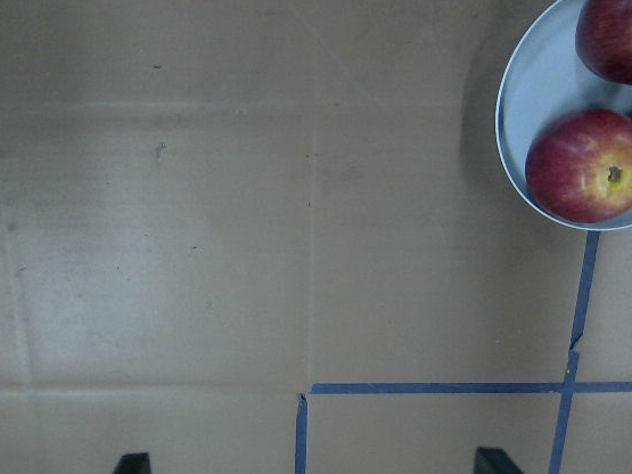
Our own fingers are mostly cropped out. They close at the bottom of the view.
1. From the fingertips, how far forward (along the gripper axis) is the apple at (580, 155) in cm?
Roughly 19.9 cm
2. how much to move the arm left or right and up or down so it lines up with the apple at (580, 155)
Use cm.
Right by 19.3 cm, up by 11.8 cm
